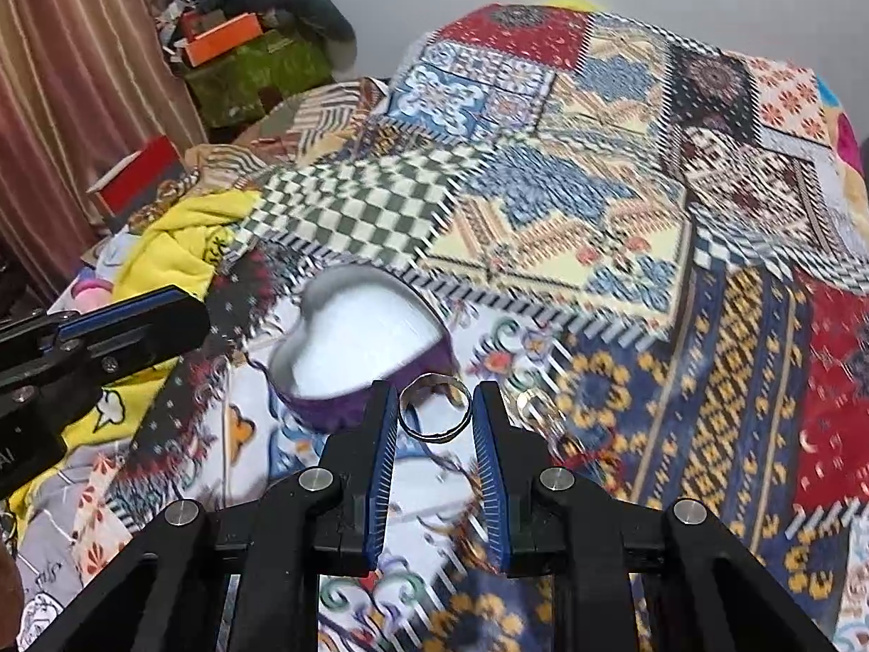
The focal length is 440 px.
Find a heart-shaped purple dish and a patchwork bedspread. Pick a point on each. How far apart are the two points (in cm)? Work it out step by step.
Heart-shaped purple dish: at (364, 329), depth ≈ 25.3 cm
Patchwork bedspread: at (628, 216), depth ≈ 27.5 cm
Offset across the image ≈ 18.8 cm
Depth offset = 27.5 − 25.3 = 2.2 cm
Straight-line distance = √(offset across the image² + depth offset²) = √(18.8² + 2.2²) = 18.9 cm
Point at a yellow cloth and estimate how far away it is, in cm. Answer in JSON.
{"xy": [183, 245], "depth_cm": 49.8}
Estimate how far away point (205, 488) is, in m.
0.21
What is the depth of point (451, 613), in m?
0.15
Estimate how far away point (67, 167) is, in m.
1.24
